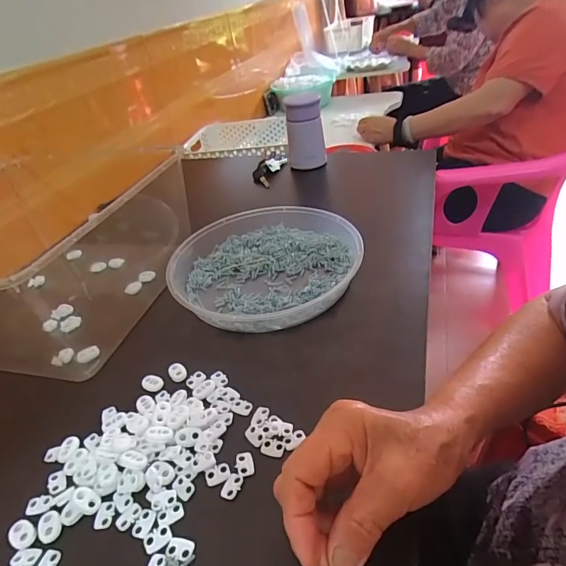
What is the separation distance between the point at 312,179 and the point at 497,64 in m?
0.631

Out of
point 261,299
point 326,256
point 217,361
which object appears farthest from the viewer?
point 326,256

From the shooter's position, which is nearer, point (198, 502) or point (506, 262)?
point (198, 502)

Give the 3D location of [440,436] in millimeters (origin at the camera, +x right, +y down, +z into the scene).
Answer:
(89, 87, 228)

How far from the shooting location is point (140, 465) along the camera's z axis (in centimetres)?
31.3

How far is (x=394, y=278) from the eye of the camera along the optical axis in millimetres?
489

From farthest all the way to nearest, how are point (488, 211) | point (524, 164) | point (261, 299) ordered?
1. point (488, 211)
2. point (524, 164)
3. point (261, 299)

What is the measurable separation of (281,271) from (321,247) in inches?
2.47

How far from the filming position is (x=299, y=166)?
2.551ft

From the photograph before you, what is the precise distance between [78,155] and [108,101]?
0.613 feet

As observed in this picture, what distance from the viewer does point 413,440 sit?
22.0 centimetres

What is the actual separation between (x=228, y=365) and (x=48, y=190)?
50.5 centimetres

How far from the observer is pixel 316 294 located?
18.02 inches

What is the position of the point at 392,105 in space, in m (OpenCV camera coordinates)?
(0.397, -0.644, 1.456)

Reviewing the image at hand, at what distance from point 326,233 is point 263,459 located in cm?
31.9

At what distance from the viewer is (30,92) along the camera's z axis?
65.7 centimetres

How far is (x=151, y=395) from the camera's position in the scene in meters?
0.379

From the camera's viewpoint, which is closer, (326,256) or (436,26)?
(326,256)

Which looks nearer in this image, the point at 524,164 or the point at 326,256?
the point at 326,256

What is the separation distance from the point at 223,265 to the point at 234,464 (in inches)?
11.07

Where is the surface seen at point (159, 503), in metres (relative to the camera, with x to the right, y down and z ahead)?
(-0.092, 0.163, 0.297)

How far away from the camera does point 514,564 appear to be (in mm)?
299

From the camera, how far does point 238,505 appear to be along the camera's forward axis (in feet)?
0.943
